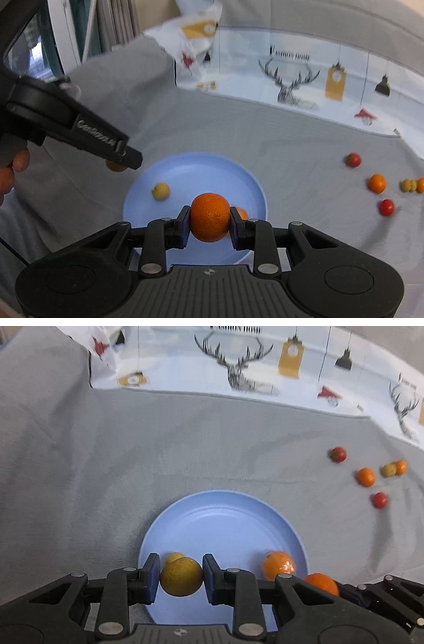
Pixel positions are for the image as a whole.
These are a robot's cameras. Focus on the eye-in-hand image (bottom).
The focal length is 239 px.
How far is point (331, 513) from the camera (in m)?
0.32
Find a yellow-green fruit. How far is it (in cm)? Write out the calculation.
Position in the image: (182, 577)
Opposite edges: (162, 587), (201, 568)
Size in pixels = sqrt((201 - 162)**2 + (587 - 568)**2) = 43 px
True size ~ 2.5 cm
Distance = focal length * true size / size in pixels = 239 * 2.5 / 43 = 13.9 cm
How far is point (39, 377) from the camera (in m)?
0.23
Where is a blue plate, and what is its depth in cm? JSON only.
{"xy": [223, 526], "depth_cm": 28.3}
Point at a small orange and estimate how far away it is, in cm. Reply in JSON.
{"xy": [278, 565], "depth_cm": 23.8}
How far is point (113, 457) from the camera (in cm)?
33.2
